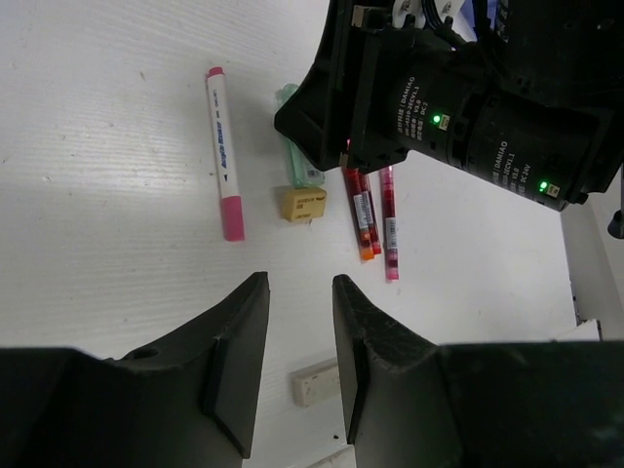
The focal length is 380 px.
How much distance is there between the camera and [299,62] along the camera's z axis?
0.32m

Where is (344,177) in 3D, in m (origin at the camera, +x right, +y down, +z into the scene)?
(0.027, -0.055, 0.339)

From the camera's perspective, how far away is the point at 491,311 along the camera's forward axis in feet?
1.54

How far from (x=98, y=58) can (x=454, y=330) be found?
0.40 meters

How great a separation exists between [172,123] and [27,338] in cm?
14.6

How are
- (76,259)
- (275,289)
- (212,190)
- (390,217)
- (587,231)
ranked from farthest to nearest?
(587,231)
(390,217)
(275,289)
(212,190)
(76,259)

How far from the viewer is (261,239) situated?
278 millimetres

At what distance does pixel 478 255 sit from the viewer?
465mm

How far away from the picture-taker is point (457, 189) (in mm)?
455

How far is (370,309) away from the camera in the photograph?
0.339 feet

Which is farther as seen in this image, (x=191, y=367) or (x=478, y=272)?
(x=478, y=272)

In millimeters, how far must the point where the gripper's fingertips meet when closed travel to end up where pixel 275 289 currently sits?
134

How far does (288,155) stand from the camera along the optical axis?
0.30m

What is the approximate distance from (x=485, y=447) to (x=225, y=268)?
9.42 inches

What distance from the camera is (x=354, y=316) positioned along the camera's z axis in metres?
0.10

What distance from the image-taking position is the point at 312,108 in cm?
25.3

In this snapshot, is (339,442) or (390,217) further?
(390,217)

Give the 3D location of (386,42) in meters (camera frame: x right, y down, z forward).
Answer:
(0.036, -0.099, 0.191)

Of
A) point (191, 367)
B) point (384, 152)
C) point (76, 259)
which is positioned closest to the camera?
point (191, 367)

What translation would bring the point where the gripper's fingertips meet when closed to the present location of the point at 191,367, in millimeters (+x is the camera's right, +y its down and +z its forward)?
(-14, 5, -88)

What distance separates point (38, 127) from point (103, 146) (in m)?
0.03

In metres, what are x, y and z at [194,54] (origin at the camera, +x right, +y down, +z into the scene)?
(-0.083, -0.128, 0.262)

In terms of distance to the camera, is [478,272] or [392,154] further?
[478,272]

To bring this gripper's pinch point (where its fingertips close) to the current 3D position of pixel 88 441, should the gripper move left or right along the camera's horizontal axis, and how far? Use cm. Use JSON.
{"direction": "left", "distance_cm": 1.8}

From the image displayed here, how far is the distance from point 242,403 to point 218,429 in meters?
0.02

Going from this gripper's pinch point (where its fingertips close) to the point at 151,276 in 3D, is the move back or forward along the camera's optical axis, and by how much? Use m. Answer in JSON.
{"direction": "forward", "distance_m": 0.077}

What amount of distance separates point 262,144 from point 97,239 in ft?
0.44
